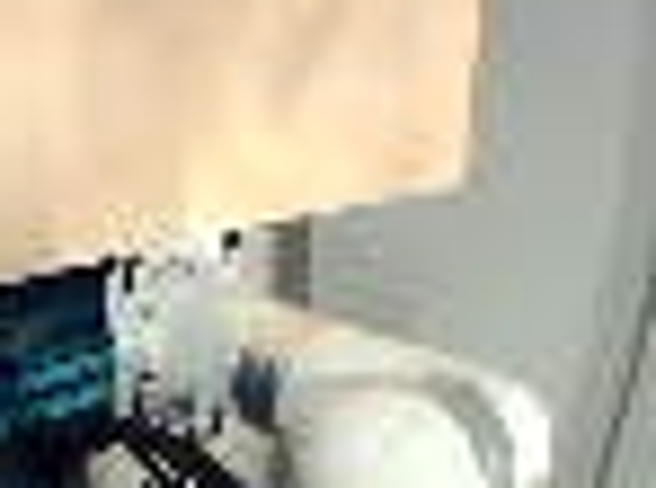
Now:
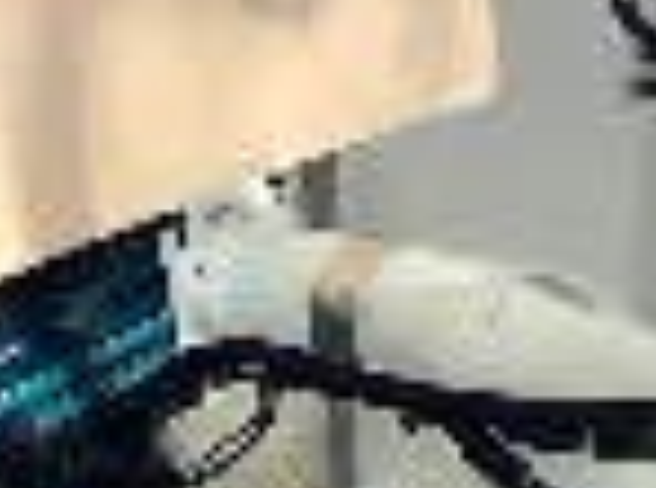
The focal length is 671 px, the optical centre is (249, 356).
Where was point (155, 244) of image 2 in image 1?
[102, 284]
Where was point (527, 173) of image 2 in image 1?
[491, 259]
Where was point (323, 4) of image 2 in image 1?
[300, 80]
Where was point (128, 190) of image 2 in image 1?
[81, 232]
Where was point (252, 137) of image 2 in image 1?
[212, 197]
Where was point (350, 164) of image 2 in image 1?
[322, 226]
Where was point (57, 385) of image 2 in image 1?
out of view
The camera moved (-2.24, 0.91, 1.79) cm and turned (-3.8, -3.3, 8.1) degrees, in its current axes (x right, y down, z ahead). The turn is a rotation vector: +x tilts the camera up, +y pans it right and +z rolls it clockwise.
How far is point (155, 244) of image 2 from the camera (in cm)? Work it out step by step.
Match in image 1: (102, 284)
Lens distortion: small
Without the rotation = (102, 284) rotated by (3.8, 3.3, -8.1) degrees = (129, 259)
Parallax in x = 129 - 155 = -26 px
Pixels from centre = 129 - 249 = -120 px
Depth = (focal length * move right - pixels from centre * move ahead) / parallax = (671 * (-2.24) - (-120) * 1.79) / (-26) = (-1503.04 - (-214.8)) / (-26) = -1288.24 / (-26) = 49.5 cm
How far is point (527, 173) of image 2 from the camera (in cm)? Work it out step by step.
Match in image 1: (491, 259)
Lens distortion: too large to triangulate
Depth ≈ 116.7 cm
